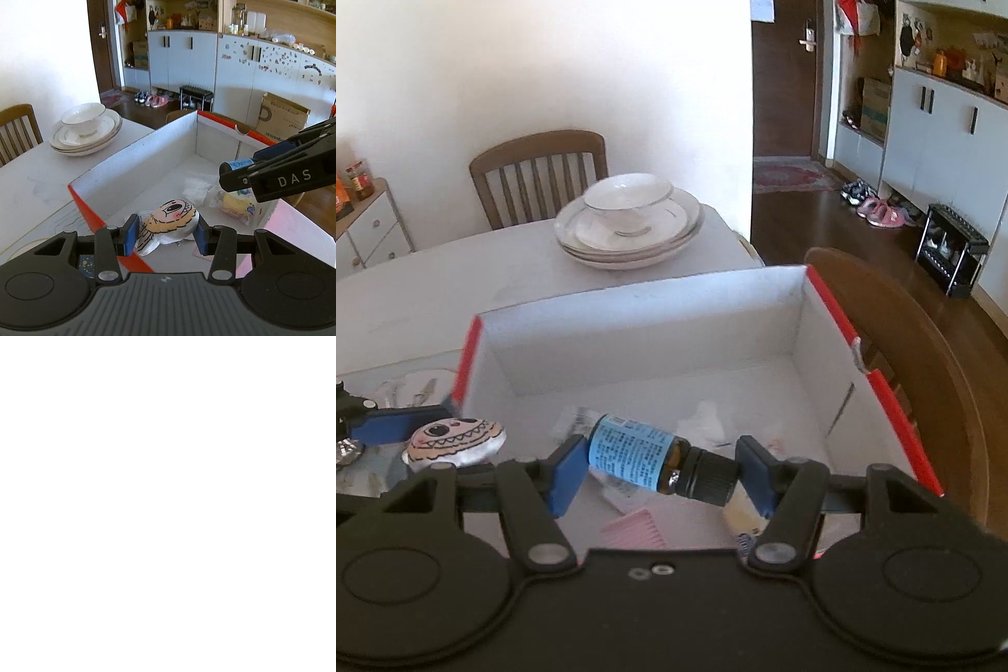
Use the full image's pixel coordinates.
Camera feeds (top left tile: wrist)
The straight-line distance between the yellow packet located at [239, 203] and the spot at [103, 84] is 3053 mm.
The straight-line distance between the soft toy located at [170, 220] and the box located at [141, 152] is 196 mm.
The straight-line distance between the spot at [212, 9] and the spot at [34, 33] is 1836 mm.
The straight-line distance between the spot at [142, 90] and the spot at [113, 232] is 2854 mm.
The straight-line distance between the spot at [68, 122] and the spot at [70, 208] is 209 mm.
